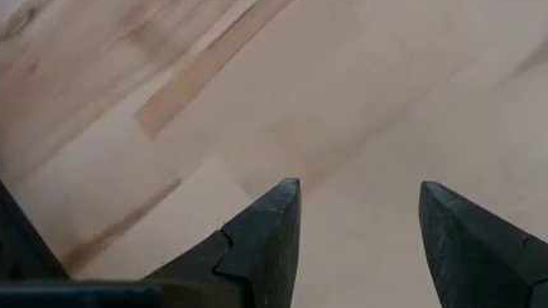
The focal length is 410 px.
**Question:** So how far away from us is point <350, 250> in this picture in millimeters? A rough figure will do. Leave out the unit.
**Answer:** 189

**Question:** How far from the camera would you say point <313, 33> is in millimeters? A rough figure will do. Leave out the unit.
**Answer:** 188

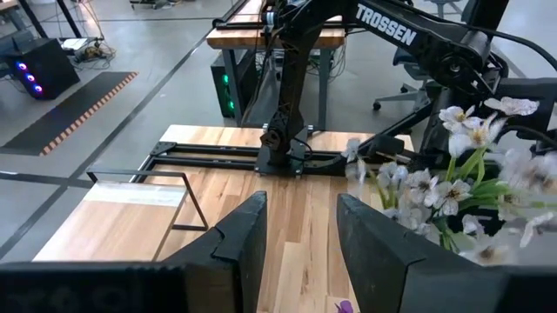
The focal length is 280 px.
**Question:** So how far away from us is point <141, 139> in this picture in millimeters? A rough figure will do. Leave out the unit.
**Answer:** 2311

**Question:** How far from the camera would you say point <170, 40> is in millimeters? A rough figure will do. Leave out the unit.
**Answer:** 3883

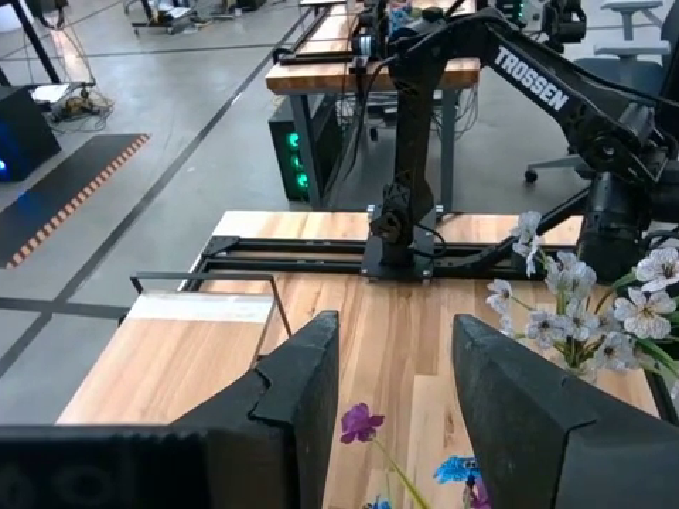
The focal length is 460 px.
**Question:** So how far away from us is point <99, 167> in this picture in millimeters? A rough figure will do. Leave out the unit.
**Answer:** 3115

**Question:** How far from the camera would you say point <198, 185> is in millimeters? A rough figure will do. Leave out the unit.
**Answer:** 2806

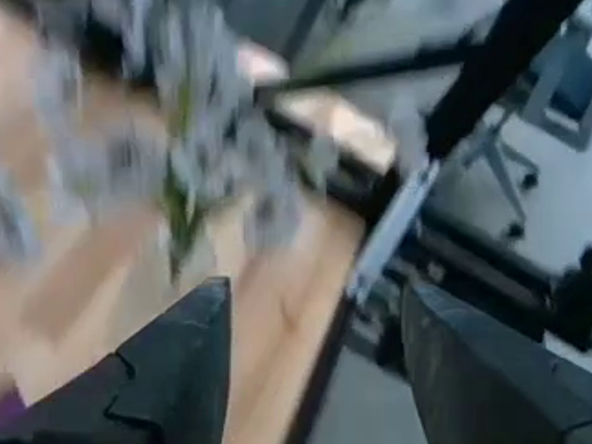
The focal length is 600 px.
**Question:** So how far away from us is point <389, 175> in this picture in millimeters? A rough figure will do. Leave out the unit.
**Answer:** 619

**Question:** How far from the camera would you say point <28, 208> is in millimeters? A rough figure will do. Leave out the unit.
**Answer:** 493

